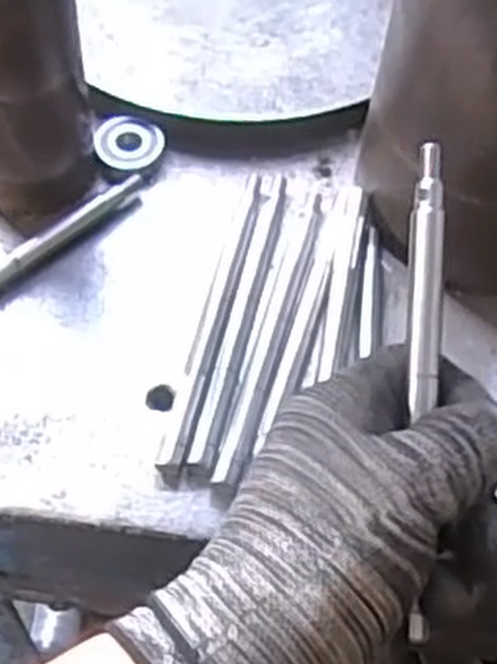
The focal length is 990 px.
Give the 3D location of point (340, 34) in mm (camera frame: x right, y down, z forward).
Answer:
(48, -157, 541)

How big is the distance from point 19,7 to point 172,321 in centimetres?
15.1

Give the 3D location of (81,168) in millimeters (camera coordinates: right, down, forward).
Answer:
(-85, -82, 499)

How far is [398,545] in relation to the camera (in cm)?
28.2

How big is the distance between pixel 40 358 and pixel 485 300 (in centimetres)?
21.3

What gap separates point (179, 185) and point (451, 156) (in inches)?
5.95

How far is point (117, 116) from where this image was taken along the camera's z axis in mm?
516

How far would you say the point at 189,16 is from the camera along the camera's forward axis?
547mm

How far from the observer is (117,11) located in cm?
54.5

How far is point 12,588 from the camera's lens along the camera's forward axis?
48.5cm

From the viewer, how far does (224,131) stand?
0.526 m

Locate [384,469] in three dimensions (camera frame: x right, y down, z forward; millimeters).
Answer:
(39, 40, 290)

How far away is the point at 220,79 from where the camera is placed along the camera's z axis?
1.718 ft

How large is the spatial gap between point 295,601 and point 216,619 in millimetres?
23

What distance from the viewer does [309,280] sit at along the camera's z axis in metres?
0.472

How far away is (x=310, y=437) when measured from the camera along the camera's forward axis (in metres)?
0.309
